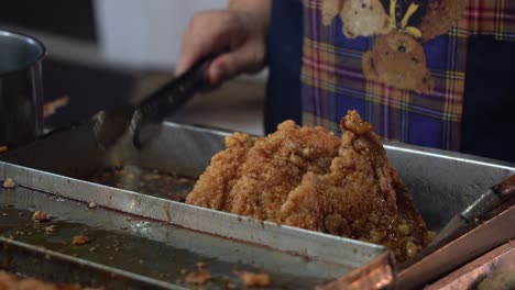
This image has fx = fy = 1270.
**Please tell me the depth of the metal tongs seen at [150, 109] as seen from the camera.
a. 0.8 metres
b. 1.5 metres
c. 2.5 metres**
b

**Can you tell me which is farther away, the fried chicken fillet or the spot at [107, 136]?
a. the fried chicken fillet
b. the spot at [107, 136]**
b

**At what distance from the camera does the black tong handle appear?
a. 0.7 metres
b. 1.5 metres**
b

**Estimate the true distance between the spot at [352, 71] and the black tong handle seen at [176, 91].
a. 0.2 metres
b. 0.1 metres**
a

